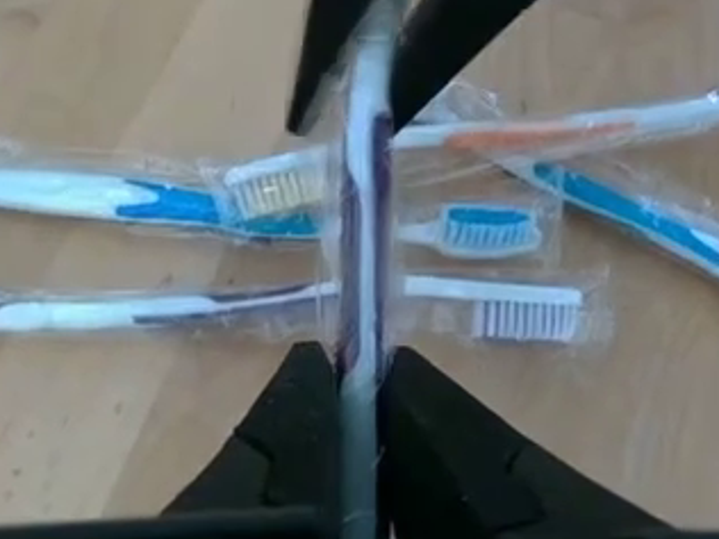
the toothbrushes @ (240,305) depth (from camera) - 21.2 centimeters
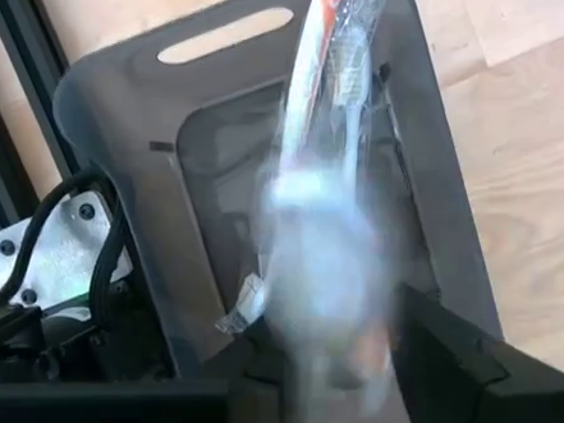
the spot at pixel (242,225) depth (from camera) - 23.7 centimeters
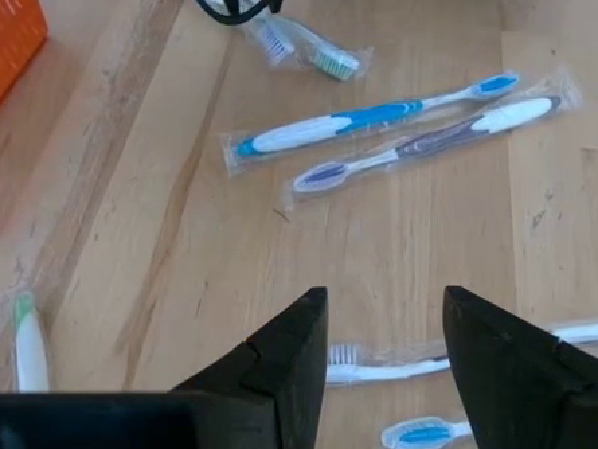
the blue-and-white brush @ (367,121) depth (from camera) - 26.7 centimeters
